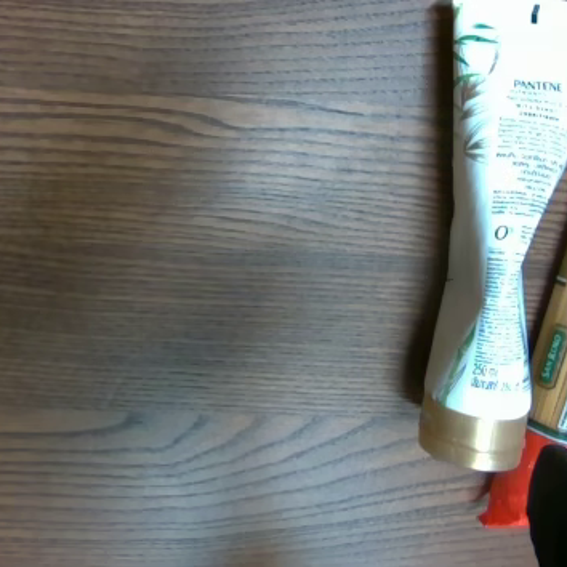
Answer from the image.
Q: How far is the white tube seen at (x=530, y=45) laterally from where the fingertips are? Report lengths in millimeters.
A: 123 millimeters right.
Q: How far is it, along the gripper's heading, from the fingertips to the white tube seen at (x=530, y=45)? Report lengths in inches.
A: 7 inches.
